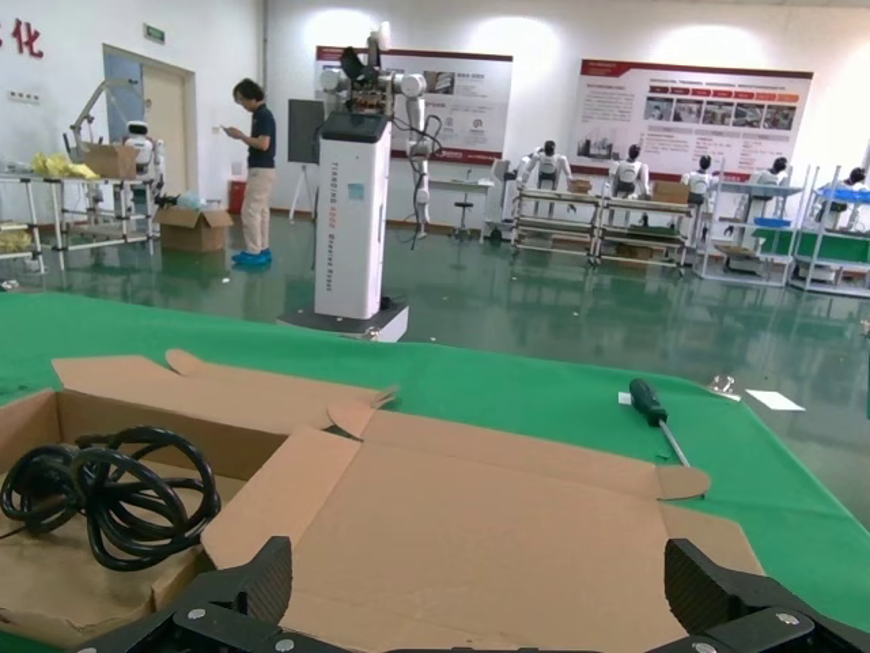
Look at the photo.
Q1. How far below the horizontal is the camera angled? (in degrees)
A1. 17°

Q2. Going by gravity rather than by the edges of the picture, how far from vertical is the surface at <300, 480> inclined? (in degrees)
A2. 67°

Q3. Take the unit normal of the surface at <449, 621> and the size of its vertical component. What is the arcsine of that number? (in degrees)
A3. 88°

